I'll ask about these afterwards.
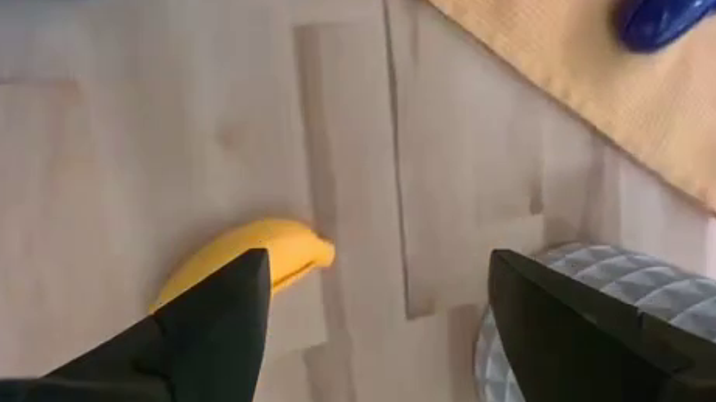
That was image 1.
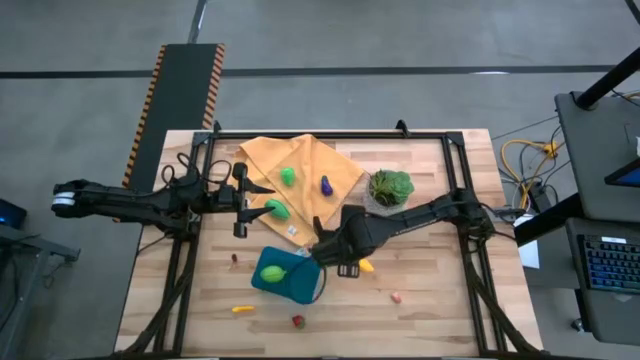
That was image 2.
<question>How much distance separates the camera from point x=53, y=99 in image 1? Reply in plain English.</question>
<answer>The distance from the camera to point x=53, y=99 in image 1 is 19.3 cm.</answer>
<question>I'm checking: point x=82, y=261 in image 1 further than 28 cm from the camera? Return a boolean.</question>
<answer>False</answer>
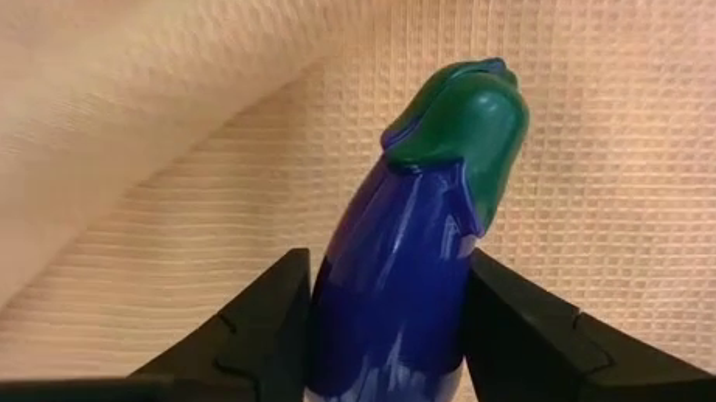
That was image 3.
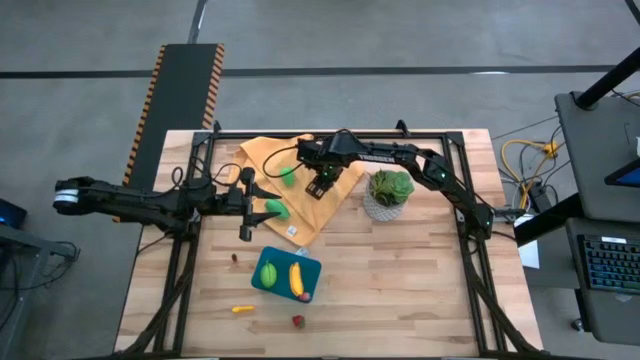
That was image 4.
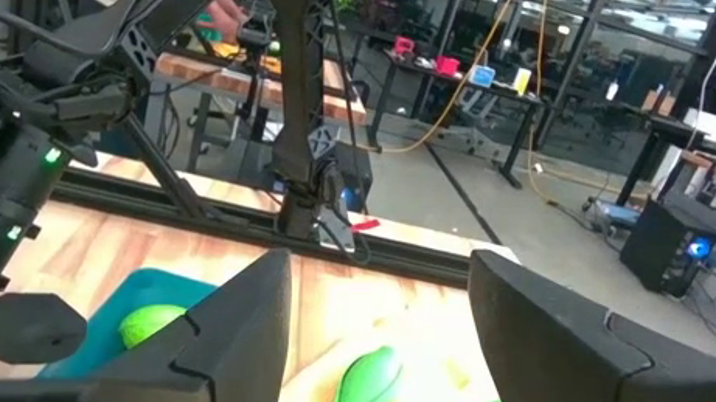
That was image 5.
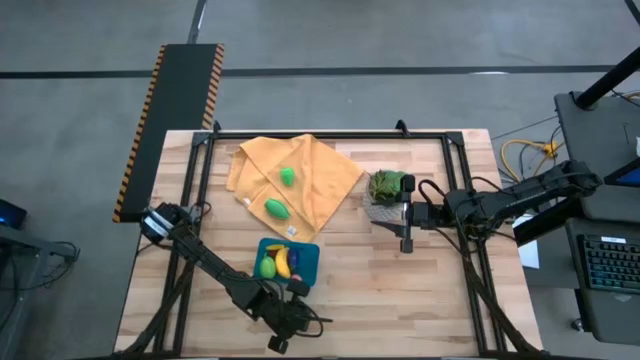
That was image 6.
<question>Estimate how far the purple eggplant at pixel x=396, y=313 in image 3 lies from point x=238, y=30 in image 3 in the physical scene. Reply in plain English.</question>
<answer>The segment joining point x=238, y=30 in image 3 and the purple eggplant at pixel x=396, y=313 in image 3 has a length of 6.9 cm.</answer>
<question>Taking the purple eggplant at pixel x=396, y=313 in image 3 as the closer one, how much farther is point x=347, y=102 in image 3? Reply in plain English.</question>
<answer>Relative to the purple eggplant at pixel x=396, y=313 in image 3, point x=347, y=102 in image 3 is further back by 5.3 cm.</answer>
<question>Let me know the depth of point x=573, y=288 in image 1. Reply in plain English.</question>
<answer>The photo places point x=573, y=288 in image 1 at a depth of 8.8 cm.</answer>
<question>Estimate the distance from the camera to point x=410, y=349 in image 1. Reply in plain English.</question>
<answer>Looking through the camera, point x=410, y=349 in image 1 is about 27.5 cm away.</answer>
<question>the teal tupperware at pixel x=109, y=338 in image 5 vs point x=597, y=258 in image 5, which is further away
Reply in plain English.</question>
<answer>Comparing the teal tupperware at pixel x=109, y=338 in image 5 with point x=597, y=258 in image 5, the object at greater depth is point x=597, y=258 in image 5.</answer>
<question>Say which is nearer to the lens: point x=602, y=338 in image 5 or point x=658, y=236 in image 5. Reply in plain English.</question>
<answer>Of point x=602, y=338 in image 5 and point x=658, y=236 in image 5, the lower depth value goes to point x=602, y=338 in image 5.</answer>
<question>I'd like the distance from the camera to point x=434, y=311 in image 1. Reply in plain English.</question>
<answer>Point x=434, y=311 in image 1 appears at a camera distance of 27.5 cm.</answer>
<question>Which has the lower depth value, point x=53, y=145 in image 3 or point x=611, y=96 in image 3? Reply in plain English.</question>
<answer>Between point x=53, y=145 in image 3 and point x=611, y=96 in image 3, the one more in the foreground is point x=53, y=145 in image 3.</answer>
